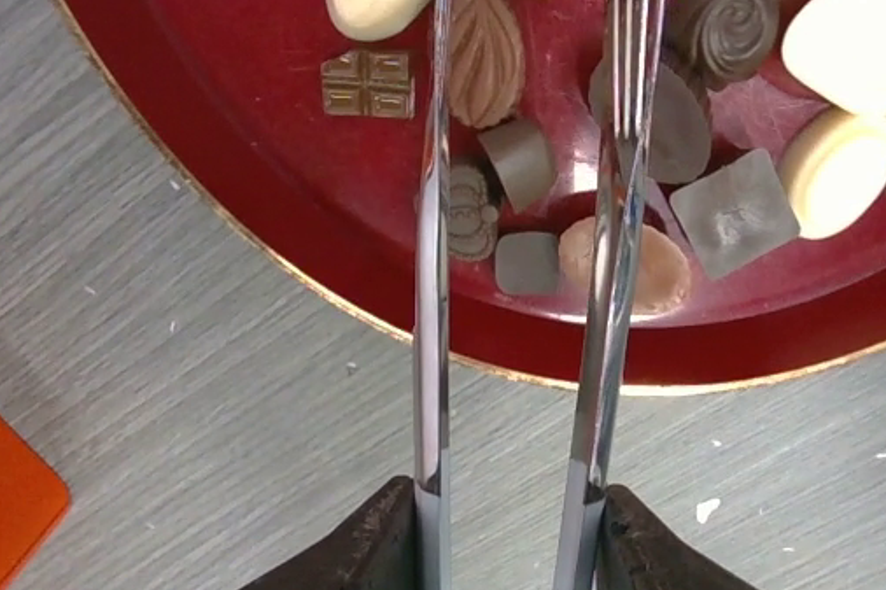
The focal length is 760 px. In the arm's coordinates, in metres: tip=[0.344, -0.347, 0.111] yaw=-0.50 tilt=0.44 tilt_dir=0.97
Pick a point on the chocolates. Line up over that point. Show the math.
Chocolates: pixel (860, 42)
Spot straight below the gripper: (495, 367)
Error right in the picture ≈ 0.087 m
Error up in the picture ≈ 0.081 m
Picture right, in the arm's axes = (cos(yaw), sin(yaw)) = (cos(-0.50), sin(-0.50)) = (0.878, -0.479)
Picture up, in the arm's axes = (-sin(yaw), cos(yaw)) = (0.479, 0.878)
Move = error right × picture right + error up × picture up = 0.087 × (0.878, -0.479) + 0.081 × (0.479, 0.878) = (0.115, 0.029) m
Goal = tip + move = (0.344, -0.347) + (0.115, 0.029) = (0.459, -0.318) m
Distance to move = √(0.115² + 0.029²) = 0.119 m
Lined up already (within 0.02 m)? 0.119 ≥ 0.02, so no
